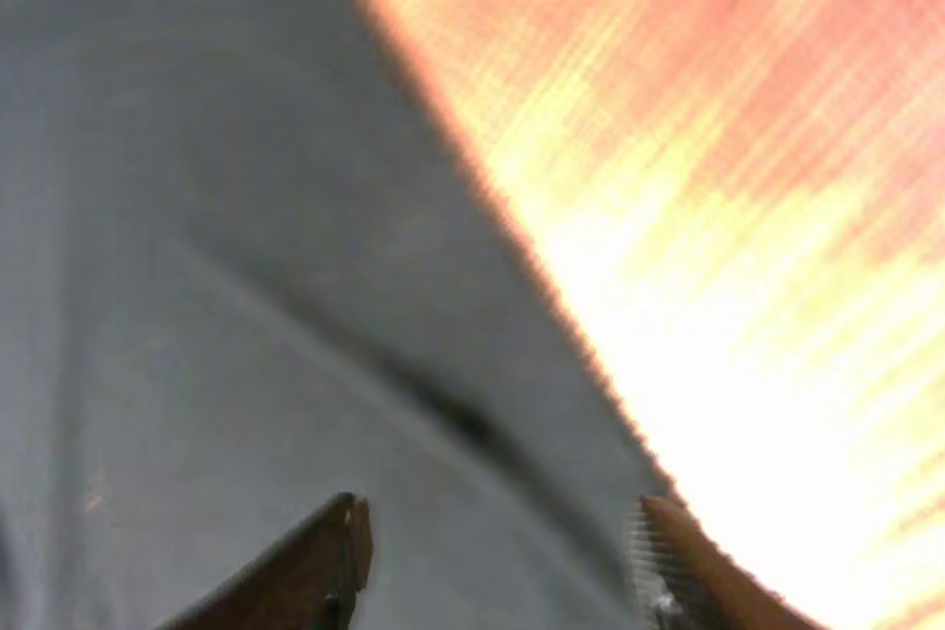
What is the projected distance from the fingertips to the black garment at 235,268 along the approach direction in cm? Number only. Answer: 12.2
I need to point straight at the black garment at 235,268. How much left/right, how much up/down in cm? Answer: 9.7 to the left, 0.0 up
